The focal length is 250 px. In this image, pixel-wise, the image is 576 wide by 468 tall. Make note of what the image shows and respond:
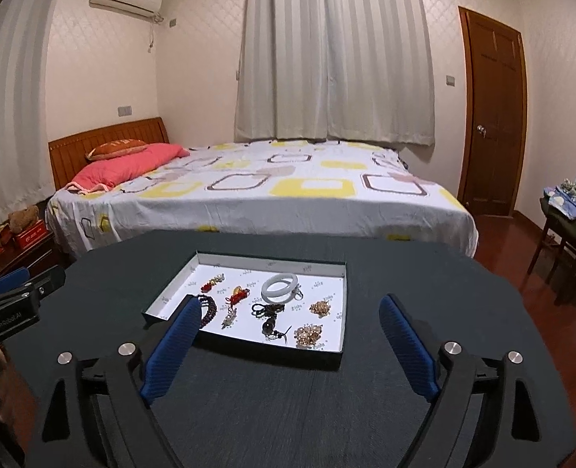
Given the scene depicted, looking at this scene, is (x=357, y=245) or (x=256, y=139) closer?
(x=357, y=245)

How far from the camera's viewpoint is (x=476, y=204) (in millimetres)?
1865

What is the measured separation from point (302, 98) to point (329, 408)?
1.98 metres

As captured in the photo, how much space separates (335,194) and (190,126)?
1980 mm

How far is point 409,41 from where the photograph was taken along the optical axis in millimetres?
1338

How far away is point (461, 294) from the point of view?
0.39 meters

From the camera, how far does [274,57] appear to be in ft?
5.27

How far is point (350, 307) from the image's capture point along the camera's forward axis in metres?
0.41

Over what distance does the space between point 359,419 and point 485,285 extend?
40.3cm

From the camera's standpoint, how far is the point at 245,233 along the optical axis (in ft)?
2.34

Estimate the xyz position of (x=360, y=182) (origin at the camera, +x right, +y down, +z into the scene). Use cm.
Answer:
(25.0, -17.7, 81.2)

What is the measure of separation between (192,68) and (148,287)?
7.280ft

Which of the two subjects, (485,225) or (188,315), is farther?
(485,225)

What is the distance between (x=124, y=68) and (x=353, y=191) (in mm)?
2242

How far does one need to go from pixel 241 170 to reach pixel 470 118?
198.0cm

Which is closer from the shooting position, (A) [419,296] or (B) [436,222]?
(A) [419,296]

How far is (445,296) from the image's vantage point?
0.40m

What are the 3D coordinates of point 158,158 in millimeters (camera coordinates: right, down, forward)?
(-886, -511, 1461)

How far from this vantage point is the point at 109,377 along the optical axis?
55 millimetres

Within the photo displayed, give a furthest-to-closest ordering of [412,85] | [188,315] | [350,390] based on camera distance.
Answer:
1. [412,85]
2. [350,390]
3. [188,315]

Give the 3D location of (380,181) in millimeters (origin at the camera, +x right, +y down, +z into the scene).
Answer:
(332, -189, 830)

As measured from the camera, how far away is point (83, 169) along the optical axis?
115.3 centimetres

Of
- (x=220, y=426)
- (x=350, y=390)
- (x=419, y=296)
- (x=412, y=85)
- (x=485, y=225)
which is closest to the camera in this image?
(x=220, y=426)
